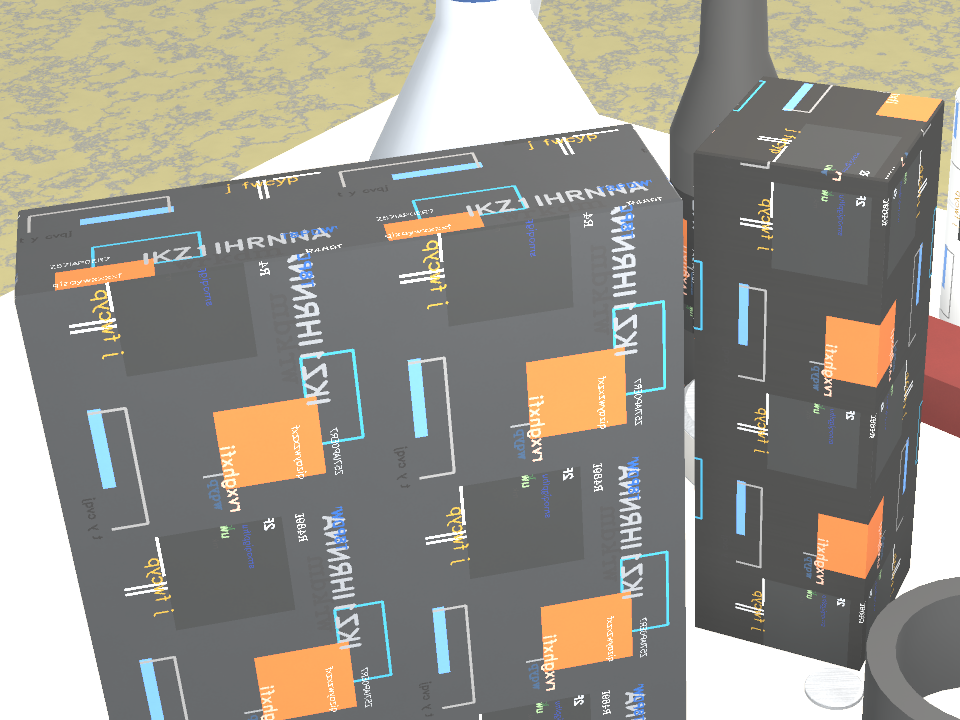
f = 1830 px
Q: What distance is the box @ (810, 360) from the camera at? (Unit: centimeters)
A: About 67.9 cm
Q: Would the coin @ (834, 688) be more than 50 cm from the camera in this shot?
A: Yes
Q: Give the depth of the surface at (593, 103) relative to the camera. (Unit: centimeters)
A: About 284.4 cm
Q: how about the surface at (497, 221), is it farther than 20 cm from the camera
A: Yes
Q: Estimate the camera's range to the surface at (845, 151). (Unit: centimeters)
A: About 64.9 cm
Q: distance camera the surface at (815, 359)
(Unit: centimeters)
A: About 67.8 cm
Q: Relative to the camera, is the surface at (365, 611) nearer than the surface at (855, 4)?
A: Yes
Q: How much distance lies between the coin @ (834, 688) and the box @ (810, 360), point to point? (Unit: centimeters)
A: About 14.3 cm
